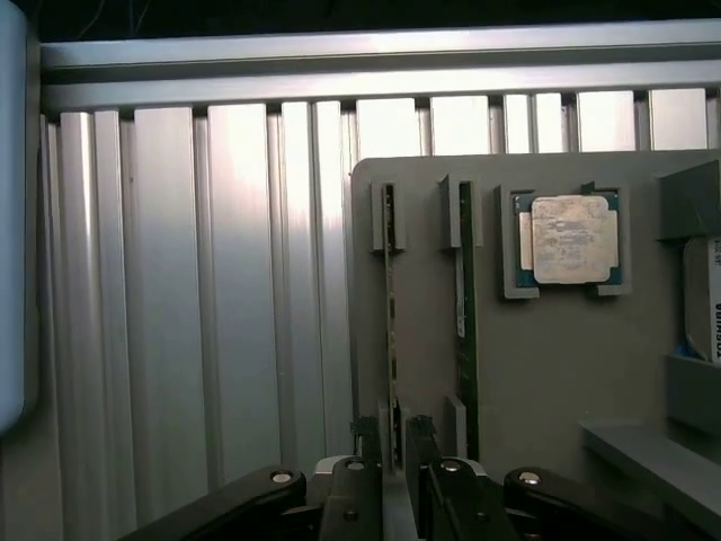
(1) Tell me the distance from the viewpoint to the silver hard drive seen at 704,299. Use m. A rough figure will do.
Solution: The silver hard drive seen at 704,299 sits about 0.21 m away.
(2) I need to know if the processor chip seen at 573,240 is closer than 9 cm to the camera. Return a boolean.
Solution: False
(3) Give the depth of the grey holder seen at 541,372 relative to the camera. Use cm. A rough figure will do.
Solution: Looks like 23 cm.
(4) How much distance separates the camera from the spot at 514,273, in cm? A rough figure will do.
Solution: Approximately 22 cm.
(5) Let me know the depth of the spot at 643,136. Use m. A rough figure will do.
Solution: The spot at 643,136 sits about 0.24 m away.
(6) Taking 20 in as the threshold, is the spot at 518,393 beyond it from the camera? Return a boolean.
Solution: False
